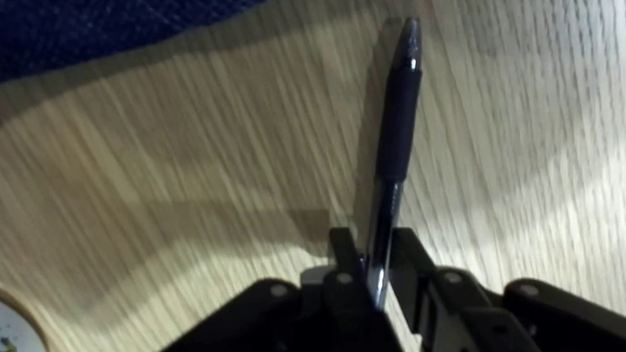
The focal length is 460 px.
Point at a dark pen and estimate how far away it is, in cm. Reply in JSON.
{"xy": [396, 139], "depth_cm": 15.7}
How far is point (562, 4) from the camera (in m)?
0.150
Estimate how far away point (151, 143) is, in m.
0.161
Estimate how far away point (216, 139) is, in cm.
16.2
